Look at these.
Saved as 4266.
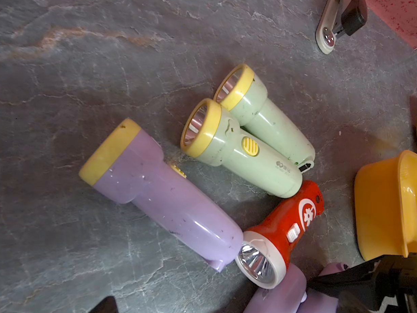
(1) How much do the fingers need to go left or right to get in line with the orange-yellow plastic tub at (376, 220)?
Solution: 7.6 inches right.
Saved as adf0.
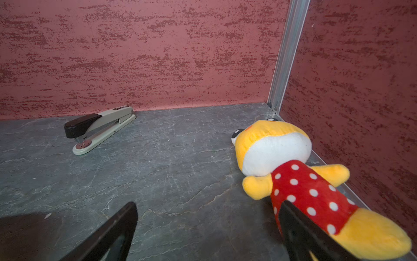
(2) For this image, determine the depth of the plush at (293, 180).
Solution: About 6.9 inches.
